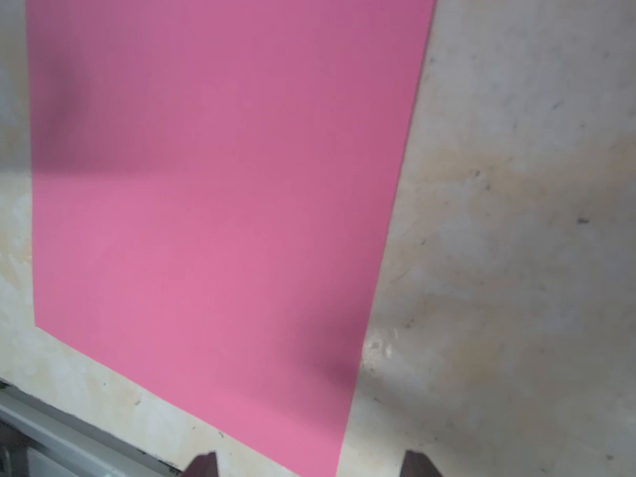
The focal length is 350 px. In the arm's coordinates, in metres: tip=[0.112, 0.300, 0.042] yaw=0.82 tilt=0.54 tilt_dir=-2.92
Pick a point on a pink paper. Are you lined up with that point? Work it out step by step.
Pink paper: at (226, 50)
Going straight down, the gripper lands at: (352, 402)
Error right in the image ≈ -0.048 m
Error up in the image ≈ 0.111 m
Image right, in the arm's axes = (cos(yaw), sin(yaw)) = (cos(0.82), sin(0.82)) = (0.682, 0.731)
Image up, in the arm's axes = (-sin(yaw), cos(yaw)) = (-0.731, 0.682)
Move = error right × image right + error up × image up = -0.048 × (0.682, 0.731) + 0.111 × (-0.731, 0.682) = (-0.114, 0.041) m
Target = tip + move = (0.112, 0.300) + (-0.114, 0.041) = (-0.002, 0.341) m
Distance to move = √((-0.114)² + 0.041²) = 0.121 m
Lined up (within 0.02 m)? 0.121 ≥ 0.02, so no
